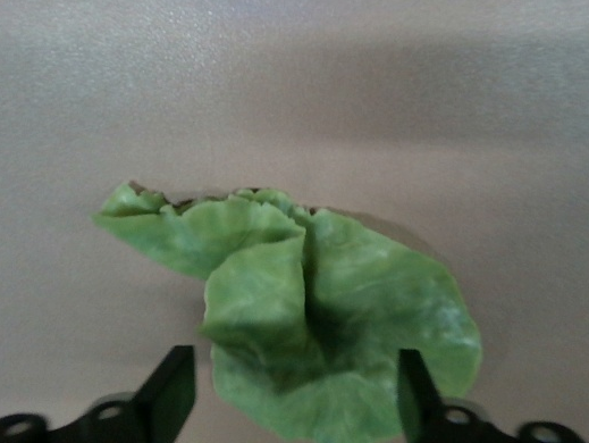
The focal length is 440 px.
sensor-to-lettuce at (x=310, y=326) distance - 160 mm
pixel (x=124, y=211) depth (from camera) - 159 mm
